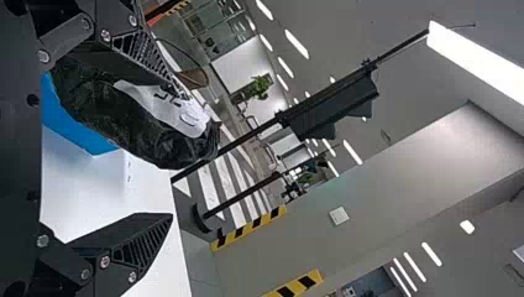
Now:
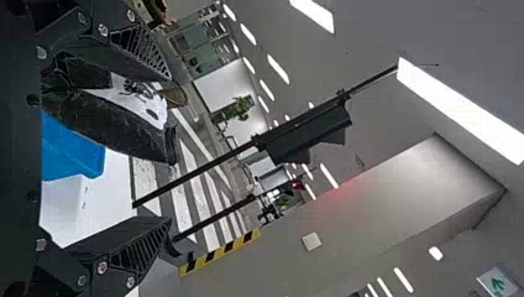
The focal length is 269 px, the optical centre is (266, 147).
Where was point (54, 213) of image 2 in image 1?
[100, 188]
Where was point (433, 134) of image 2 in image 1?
[466, 102]
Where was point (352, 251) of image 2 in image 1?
[381, 225]
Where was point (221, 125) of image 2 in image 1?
[241, 106]
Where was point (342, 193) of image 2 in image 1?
[367, 169]
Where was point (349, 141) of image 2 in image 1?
[374, 114]
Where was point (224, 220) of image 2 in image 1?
[249, 198]
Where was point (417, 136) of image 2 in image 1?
[448, 106]
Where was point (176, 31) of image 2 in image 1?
[190, 12]
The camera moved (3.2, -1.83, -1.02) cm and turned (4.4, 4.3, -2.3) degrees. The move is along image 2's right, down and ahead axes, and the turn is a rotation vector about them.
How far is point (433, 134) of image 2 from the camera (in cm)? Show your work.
In image 1: (466, 102)
Lens distortion: small
Corrected for the turn = (466, 102) rotated by (-4.4, -4.3, 2.3) degrees = (436, 132)
Parallax in x = 436 − 433 = 3 px, too small to triangulate
Depth by eye ≈ 258.6 cm
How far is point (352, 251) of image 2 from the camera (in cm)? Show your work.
In image 1: (381, 225)
Lens distortion: small
Corrected for the turn = (381, 225) rotated by (-4.4, -4.3, 2.3) degrees = (357, 250)
Parallax in x = 357 − 352 = 5 px, too small to triangulate
Depth by eye ≈ 209.9 cm
